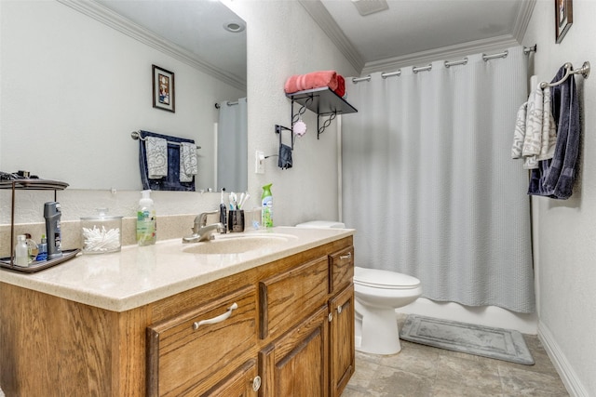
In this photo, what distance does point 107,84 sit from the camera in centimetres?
101

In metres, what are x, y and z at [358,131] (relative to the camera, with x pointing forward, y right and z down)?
(2.74, 0.52, -0.57)

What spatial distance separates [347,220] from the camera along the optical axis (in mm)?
2750

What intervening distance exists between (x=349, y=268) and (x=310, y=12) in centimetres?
184

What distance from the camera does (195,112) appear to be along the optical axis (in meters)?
1.33

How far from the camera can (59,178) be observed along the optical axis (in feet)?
2.91

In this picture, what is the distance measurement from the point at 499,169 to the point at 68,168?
2.48 metres

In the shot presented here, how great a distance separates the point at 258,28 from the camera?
1744mm

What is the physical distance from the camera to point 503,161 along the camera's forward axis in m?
2.26

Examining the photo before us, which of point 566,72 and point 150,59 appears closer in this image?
point 150,59

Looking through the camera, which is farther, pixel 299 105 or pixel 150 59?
pixel 299 105

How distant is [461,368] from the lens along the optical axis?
180 cm

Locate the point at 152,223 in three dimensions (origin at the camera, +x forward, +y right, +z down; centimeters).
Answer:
(107, -49, 8)

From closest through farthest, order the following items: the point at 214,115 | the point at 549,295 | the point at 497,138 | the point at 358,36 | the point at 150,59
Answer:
the point at 150,59 < the point at 214,115 < the point at 549,295 < the point at 497,138 < the point at 358,36

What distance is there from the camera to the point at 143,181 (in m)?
1.13

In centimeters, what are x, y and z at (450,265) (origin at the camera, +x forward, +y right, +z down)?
(241, 115, 51)

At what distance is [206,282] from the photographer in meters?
0.67

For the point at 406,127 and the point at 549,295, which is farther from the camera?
the point at 406,127

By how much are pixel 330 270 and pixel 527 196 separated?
1723 millimetres

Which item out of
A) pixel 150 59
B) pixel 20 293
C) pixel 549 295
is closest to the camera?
pixel 20 293

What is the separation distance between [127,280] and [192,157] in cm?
80

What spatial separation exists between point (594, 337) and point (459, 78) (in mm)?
1823

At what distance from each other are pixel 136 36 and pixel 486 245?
244 cm
